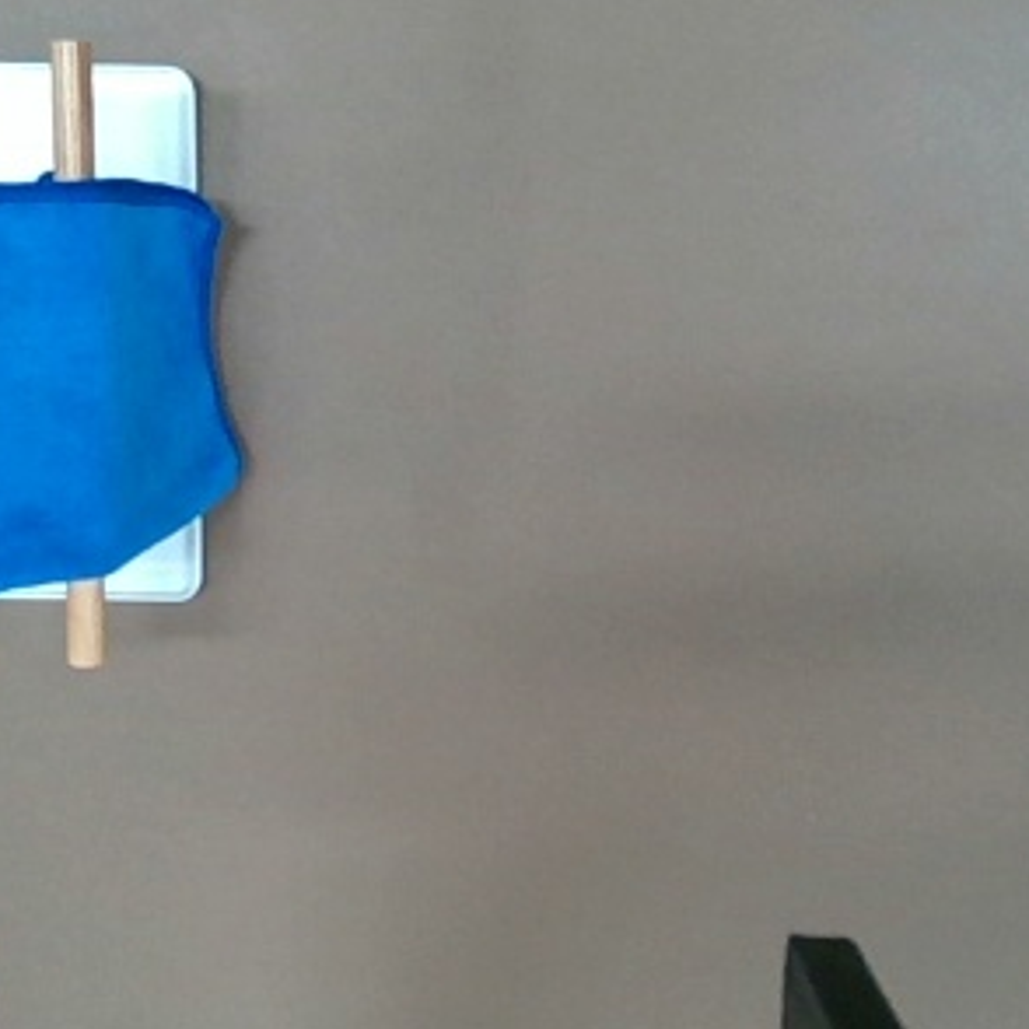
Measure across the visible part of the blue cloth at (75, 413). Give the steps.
Real size: about 14.9 cm
Edge pixels: (57, 183), (88, 574)
Size in pixels = sqrt((88 - 57)^2 + (574 - 183)^2) = 392 px
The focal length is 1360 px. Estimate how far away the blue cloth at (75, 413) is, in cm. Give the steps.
Depth = focal length * real size / size in pixels = 1360 * 14.9 / 392 = 51.7 cm
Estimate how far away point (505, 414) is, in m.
0.636
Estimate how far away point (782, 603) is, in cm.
65.7
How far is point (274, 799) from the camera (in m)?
0.664
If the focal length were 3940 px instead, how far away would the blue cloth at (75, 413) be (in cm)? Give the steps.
Depth = focal length * real size / size in pixels = 3940 * 14.9 / 392 = 149.8 cm
